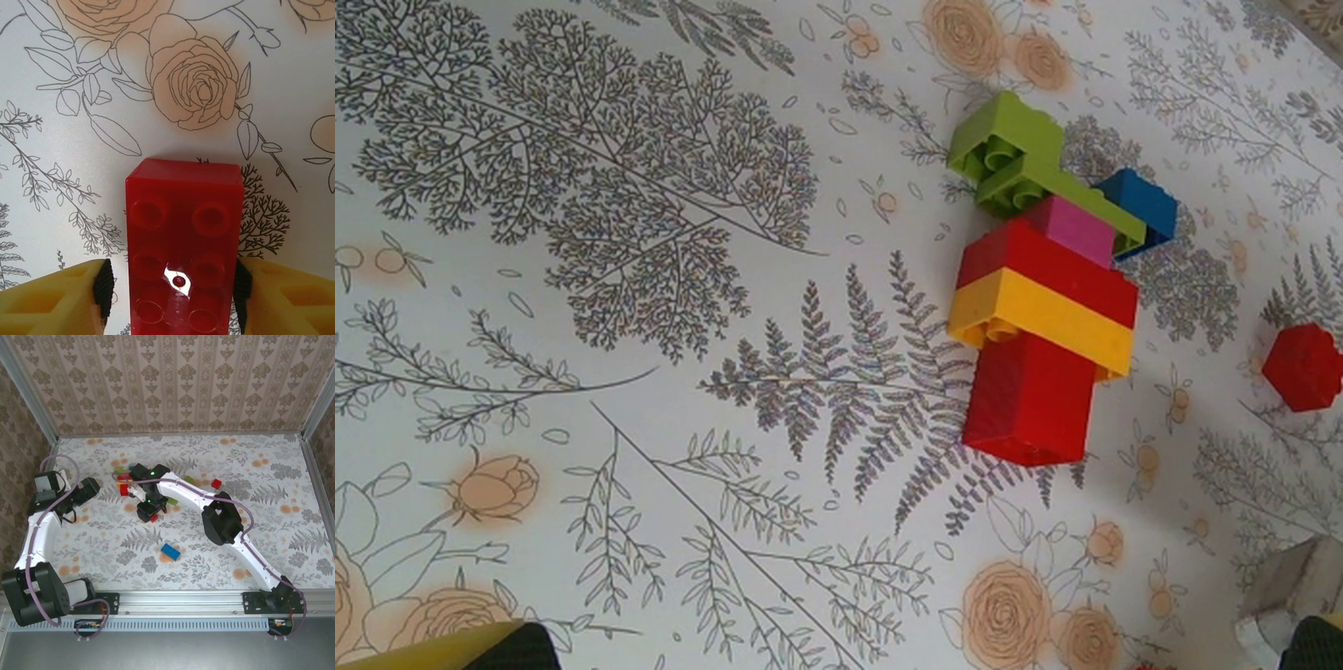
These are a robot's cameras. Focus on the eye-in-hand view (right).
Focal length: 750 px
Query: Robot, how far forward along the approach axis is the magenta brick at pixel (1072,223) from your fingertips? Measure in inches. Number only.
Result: 8.3
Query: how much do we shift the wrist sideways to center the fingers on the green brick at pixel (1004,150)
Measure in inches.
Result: 1.3 right
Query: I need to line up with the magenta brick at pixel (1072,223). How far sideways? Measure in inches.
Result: 2.4 right
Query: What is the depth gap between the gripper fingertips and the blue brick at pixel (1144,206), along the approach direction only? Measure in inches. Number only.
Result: 9.3
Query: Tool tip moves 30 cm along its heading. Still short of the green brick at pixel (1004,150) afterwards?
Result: no
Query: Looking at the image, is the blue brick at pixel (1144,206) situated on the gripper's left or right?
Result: right
